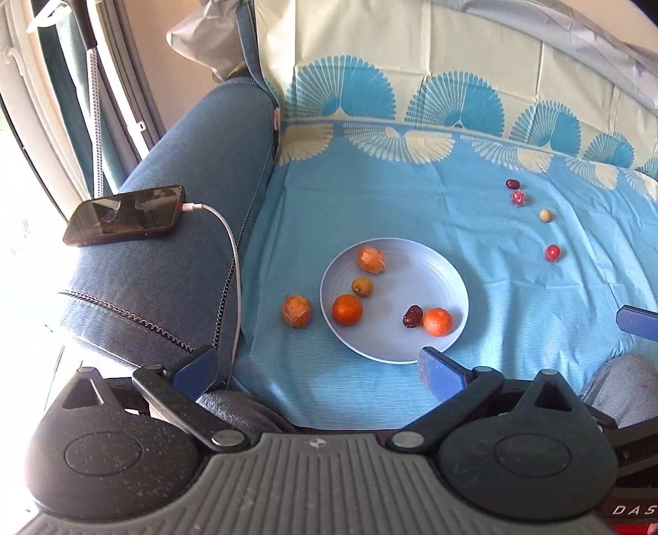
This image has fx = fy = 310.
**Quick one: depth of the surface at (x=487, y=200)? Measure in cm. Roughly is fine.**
53 cm from the camera.

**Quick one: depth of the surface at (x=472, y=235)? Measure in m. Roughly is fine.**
Depth: 0.47 m.

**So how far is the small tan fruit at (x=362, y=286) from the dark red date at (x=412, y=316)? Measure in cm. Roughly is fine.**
8 cm or so.

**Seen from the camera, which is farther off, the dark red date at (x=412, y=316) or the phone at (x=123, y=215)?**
The dark red date, it's more distant.

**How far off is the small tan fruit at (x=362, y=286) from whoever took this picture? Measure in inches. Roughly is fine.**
16 in or so.

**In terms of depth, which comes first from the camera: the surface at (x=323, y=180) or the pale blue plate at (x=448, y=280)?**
The pale blue plate at (x=448, y=280) is in front.

